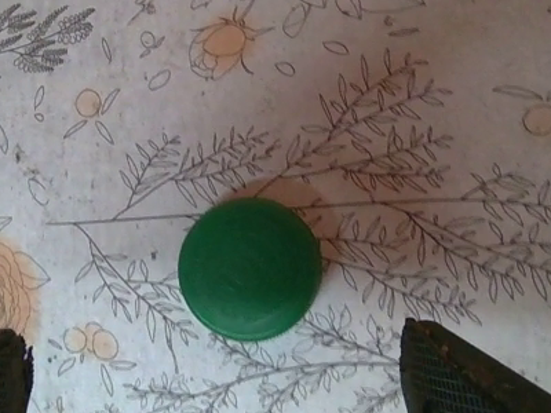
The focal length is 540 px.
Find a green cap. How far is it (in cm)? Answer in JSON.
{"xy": [251, 265], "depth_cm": 14.3}
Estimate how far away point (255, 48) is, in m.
0.162
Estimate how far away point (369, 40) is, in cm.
15.3
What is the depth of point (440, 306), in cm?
14.3
